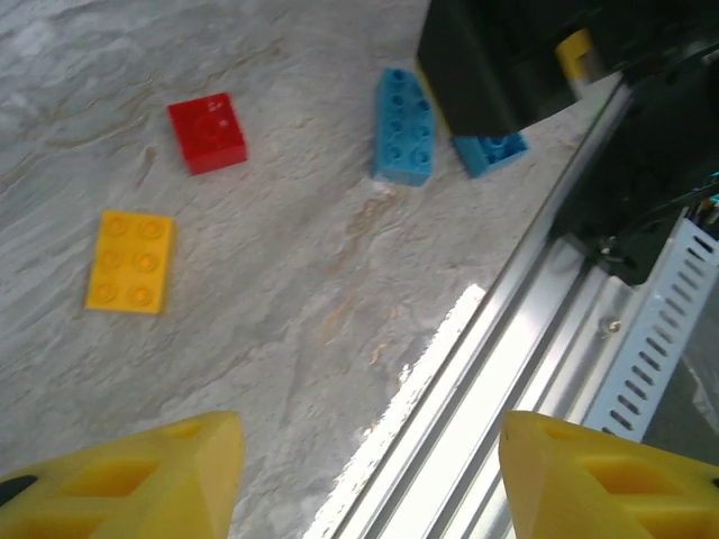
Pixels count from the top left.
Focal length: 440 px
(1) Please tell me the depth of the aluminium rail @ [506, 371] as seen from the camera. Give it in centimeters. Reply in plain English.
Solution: The depth of the aluminium rail @ [506, 371] is 25.8 cm.
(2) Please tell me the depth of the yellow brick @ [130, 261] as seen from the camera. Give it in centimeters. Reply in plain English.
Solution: The depth of the yellow brick @ [130, 261] is 20.7 cm.
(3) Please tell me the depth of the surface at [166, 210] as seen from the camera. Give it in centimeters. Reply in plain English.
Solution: The depth of the surface at [166, 210] is 23.4 cm.
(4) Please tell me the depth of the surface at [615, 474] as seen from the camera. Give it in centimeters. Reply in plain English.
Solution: The depth of the surface at [615, 474] is 7.0 cm.
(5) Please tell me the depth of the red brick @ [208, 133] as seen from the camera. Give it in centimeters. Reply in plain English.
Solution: The depth of the red brick @ [208, 133] is 22.4 cm.
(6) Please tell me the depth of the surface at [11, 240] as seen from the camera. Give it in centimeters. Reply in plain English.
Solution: The depth of the surface at [11, 240] is 21.6 cm.
